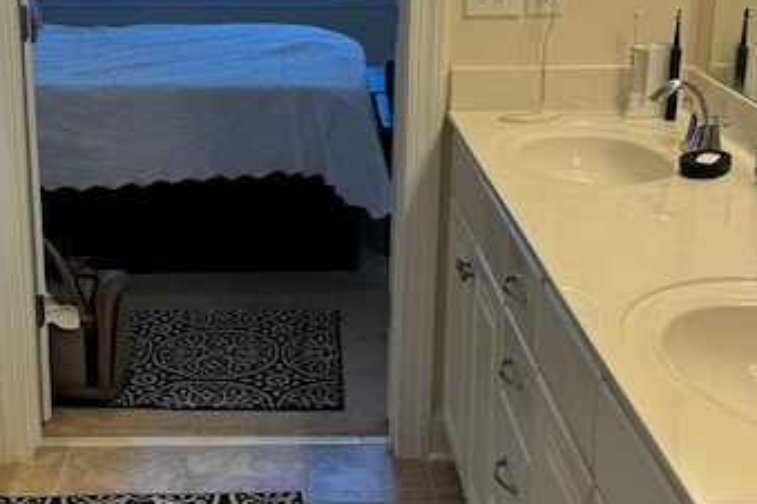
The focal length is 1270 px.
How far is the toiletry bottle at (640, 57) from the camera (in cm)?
291.3
